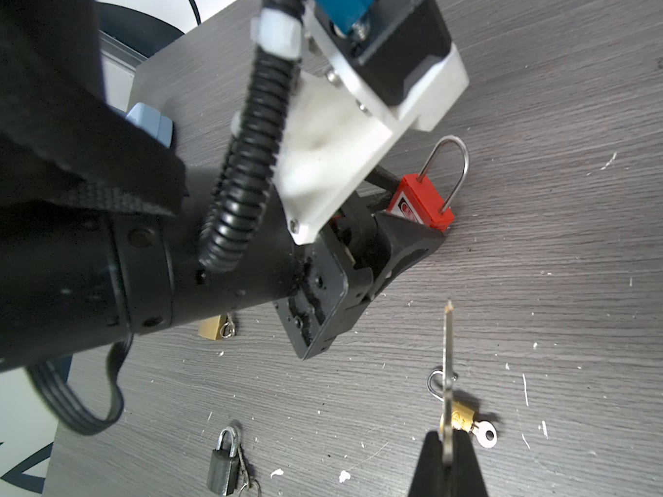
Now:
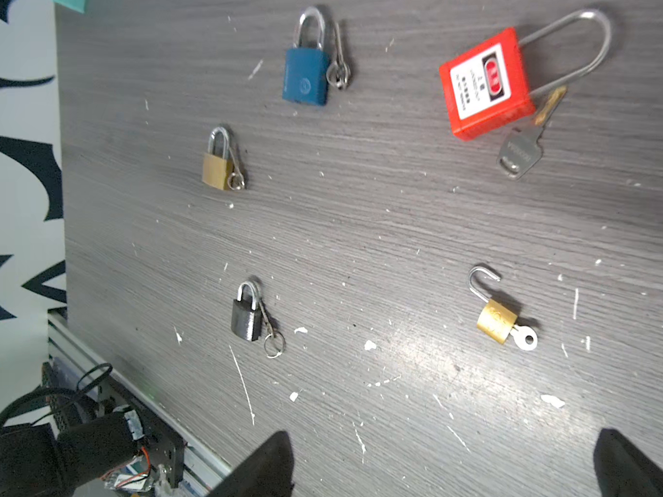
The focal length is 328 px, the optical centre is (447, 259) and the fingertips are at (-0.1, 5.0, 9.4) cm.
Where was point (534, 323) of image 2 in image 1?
[493, 417]
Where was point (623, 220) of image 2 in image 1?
[546, 305]
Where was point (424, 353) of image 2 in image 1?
[397, 474]
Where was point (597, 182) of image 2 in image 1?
[519, 277]
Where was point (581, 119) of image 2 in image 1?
[497, 232]
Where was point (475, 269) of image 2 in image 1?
[433, 373]
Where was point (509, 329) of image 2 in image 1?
[470, 427]
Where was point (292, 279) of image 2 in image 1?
[271, 416]
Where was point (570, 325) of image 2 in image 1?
[525, 412]
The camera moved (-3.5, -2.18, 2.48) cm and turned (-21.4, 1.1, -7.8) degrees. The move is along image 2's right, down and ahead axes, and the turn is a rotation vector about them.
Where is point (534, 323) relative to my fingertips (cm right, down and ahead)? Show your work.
Same point in image 1: (493, 417)
Lens distortion: small
Without the rotation = (493, 417) rotated by (21.4, -1.1, 7.8) degrees = (471, 288)
Disparity in x = 471 - 534 = -63 px
Pixels from centre = 471 - 447 = 24 px
Depth = (focal length · move right - pixels from centre · move ahead) / disparity = (328 · (-3.5) - 24 · 2.48) / (-63) = (-1148 - 59.52) / (-63) = -1207.52 / (-63) = 19.2 cm
Right of the camera ≈ 5.1 cm
Down from the camera ≈ 3.5 cm
Offset = (right, down, depth) - fingertips = (5.1, 3.5, 19.2) - (-0.1, 5.0, 9.4) = (5.2, -1.5, 9.8) cm
Between the fingers? no
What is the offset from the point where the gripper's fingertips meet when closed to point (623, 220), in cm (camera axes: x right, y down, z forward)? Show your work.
Same point in image 1: (546, 305)
Lens distortion: small
Without the rotation = (546, 305) rotated by (21.4, -1.1, 7.8) degrees = (541, 194)
Disparity in x = 541 - 623 = -82 px
Pixels from centre = 541 - 447 = 94 px
Depth = (focal length · move right - pixels from centre · move ahead) / disparity = (328 · (-3.5) - 94 · 2.48) / (-82) = (-1148 - 233.12) / (-82) = -1381.12 / (-82) = 16.8 cm
Right of the camera ≈ 9.1 cm
Down from the camera ≈ -1.8 cm
Offset = (right, down, depth) - fingertips = (9.1, -1.8, 16.8) - (-0.1, 5.0, 9.4) = (9.2, -6.8, 7.4) cm
Between the fingers? no
